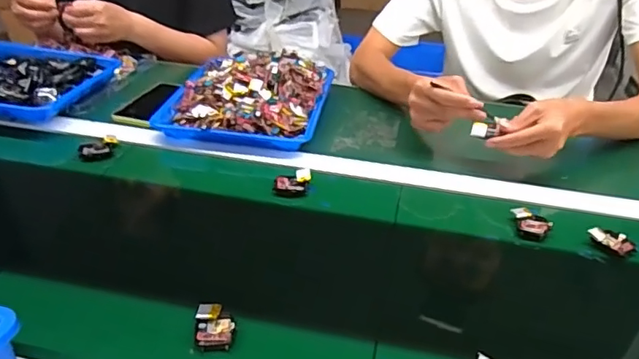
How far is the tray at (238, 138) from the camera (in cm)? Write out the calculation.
Edges: (151, 115), (320, 117)
Real size ≈ 28.6 cm
Apparent size = √((320 - 151)² + (117 - 115)²) = 169 px
Focal length ≈ 520 px
Depth = focal length · real size / apparent size = 520 · 28.6 / 169 = 88.0 cm
